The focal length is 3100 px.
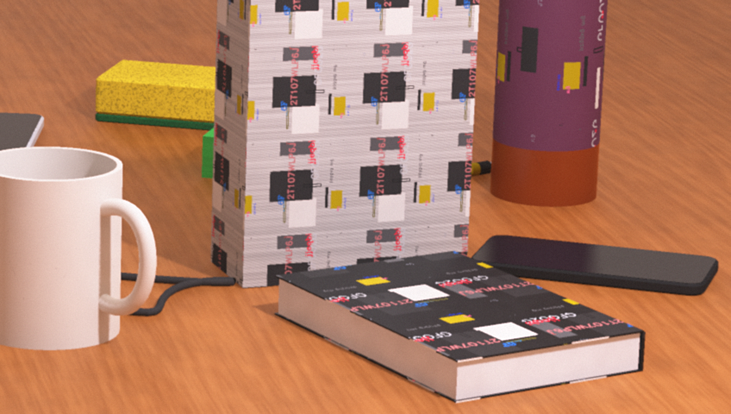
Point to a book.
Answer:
[459,325]

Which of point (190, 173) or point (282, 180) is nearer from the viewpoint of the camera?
point (282, 180)

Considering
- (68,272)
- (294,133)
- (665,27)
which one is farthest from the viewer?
(665,27)

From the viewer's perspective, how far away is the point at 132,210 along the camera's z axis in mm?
1789

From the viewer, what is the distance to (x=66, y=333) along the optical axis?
1806mm

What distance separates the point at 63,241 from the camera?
1791 millimetres

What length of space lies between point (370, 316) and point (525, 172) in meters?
0.39

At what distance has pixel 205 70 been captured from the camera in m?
2.42

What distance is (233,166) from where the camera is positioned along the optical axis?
195.0cm

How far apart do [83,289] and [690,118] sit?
799 millimetres

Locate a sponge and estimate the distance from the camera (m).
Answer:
(157, 95), 2.368 m

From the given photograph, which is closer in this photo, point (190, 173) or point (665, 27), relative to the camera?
point (190, 173)

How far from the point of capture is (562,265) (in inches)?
78.64

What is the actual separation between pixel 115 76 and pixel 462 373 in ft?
2.35

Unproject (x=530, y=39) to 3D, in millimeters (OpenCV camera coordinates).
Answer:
(115, -116, 2152)

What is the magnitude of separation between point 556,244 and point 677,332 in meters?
0.18

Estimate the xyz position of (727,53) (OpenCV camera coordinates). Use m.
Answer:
(0.318, -0.135, 2.731)

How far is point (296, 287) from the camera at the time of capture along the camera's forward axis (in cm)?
187.1

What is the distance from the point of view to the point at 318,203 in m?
1.95
